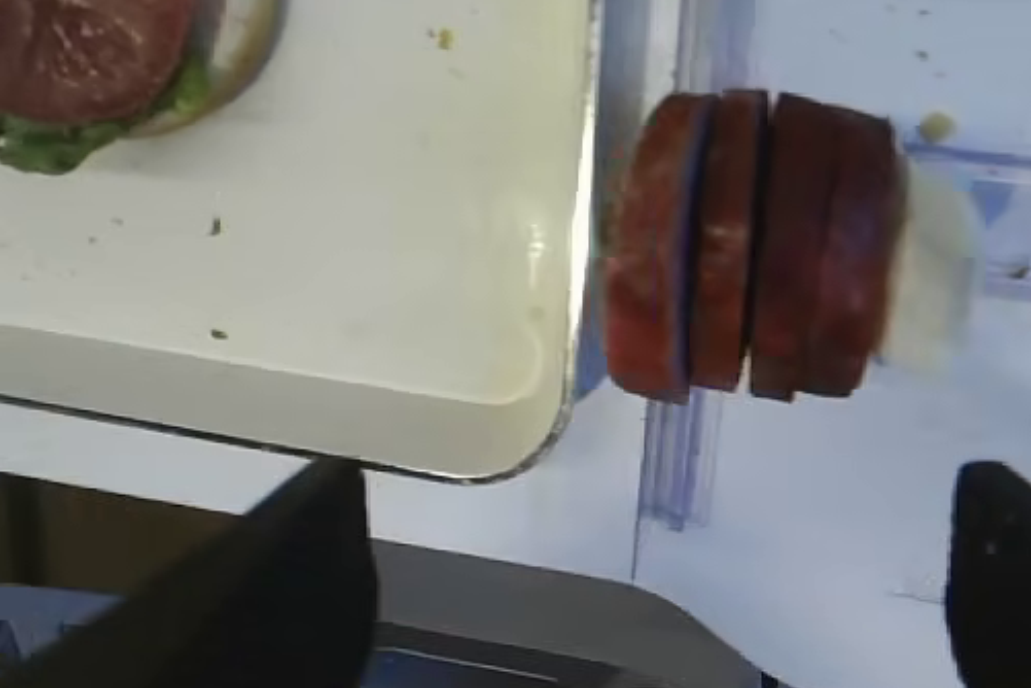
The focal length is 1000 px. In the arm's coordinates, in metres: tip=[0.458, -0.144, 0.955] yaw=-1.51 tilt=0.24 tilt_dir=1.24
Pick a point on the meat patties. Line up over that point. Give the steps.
Meat patties: at (725, 248)
Going straight down, the gripper lands at: (742, 328)
Error right in the picture ≈ -0.004 m
Error up in the picture ≈ 0.016 m
Picture right, in the arm's axes = (cos(yaw), sin(yaw)) = (cos(-1.51), sin(-1.51)) = (0.061, -0.998)
Picture up, in the arm's axes = (-sin(yaw), cos(yaw)) = (0.998, 0.061)
Move = error right × picture right + error up × picture up = -0.004 × (0.061, -0.998) + 0.016 × (0.998, 0.061) = (0.016, 0.005) m
Goal = tip + move = (0.458, -0.144) + (0.016, 0.005) = (0.474, -0.139) m
Distance to move = √(0.016² + 0.005²) = 0.017 m
Lined up before moving (within 0.02 m)? 0.017 < 0.02, so yes
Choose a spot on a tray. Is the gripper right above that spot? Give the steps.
Tray: at (371, 394)
Going straight down, the gripper lands at: (742, 328)
Error right in the picture ≈ -0.106 m
Error up in the picture ≈ -0.047 m
Picture right, in the arm's axes = (cos(yaw), sin(yaw)) = (cos(-1.51), sin(-1.51)) = (0.061, -0.998)
Picture up, in the arm's axes = (-sin(yaw), cos(yaw)) = (0.998, 0.061)
Move = error right × picture right + error up × picture up = -0.106 × (0.061, -0.998) + (-0.047) × (0.998, 0.061) = (-0.053, 0.103) m
Goal = tip + move = (0.458, -0.144) + (-0.053, 0.103) = (0.405, -0.041) m
Distance to move = √((-0.053)² + 0.103²) = 0.116 m
Lined up (within 0.02 m)? 0.116 ≥ 0.02, so no
